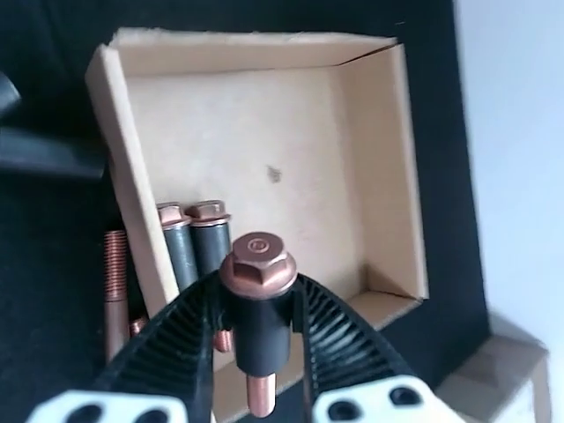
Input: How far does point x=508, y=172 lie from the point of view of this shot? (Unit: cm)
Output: 34.2 centimeters
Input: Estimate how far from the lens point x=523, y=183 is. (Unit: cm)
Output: 33.4 centimeters
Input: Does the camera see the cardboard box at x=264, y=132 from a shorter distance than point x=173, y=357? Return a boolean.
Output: false
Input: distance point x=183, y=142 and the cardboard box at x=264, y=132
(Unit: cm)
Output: 5.3 centimeters
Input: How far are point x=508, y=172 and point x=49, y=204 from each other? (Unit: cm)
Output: 34.1 centimeters
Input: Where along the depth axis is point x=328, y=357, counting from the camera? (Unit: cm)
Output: 9.3 centimeters
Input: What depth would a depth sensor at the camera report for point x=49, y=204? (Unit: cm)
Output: 17.3 centimeters
